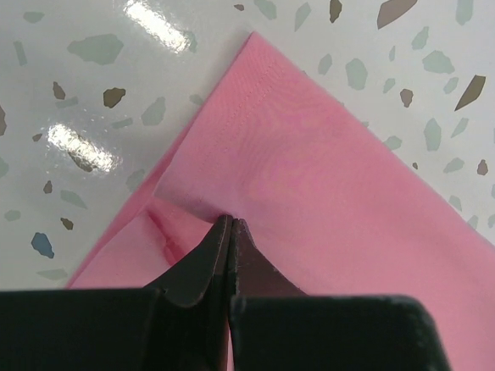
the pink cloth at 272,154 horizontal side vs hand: right
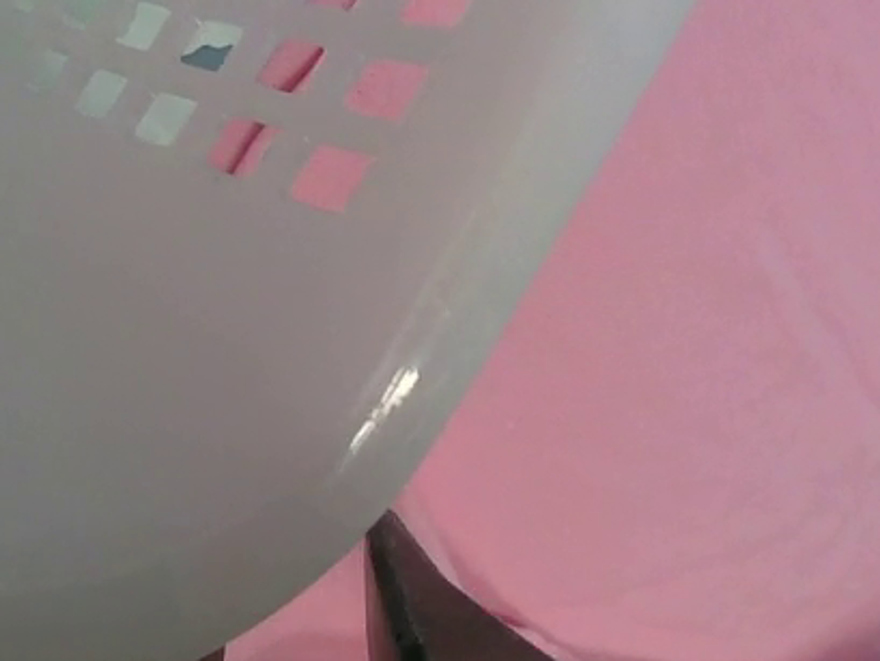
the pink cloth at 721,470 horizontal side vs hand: right
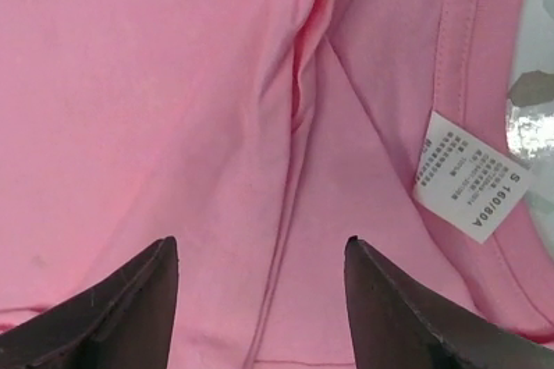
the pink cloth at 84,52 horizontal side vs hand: left
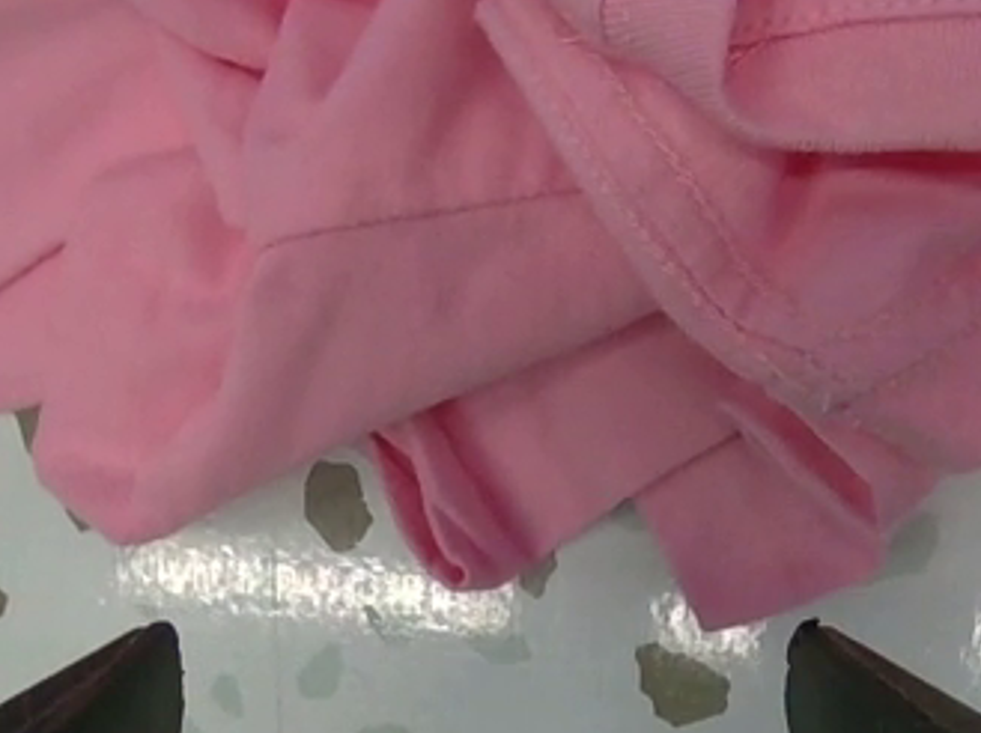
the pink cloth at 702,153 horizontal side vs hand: right
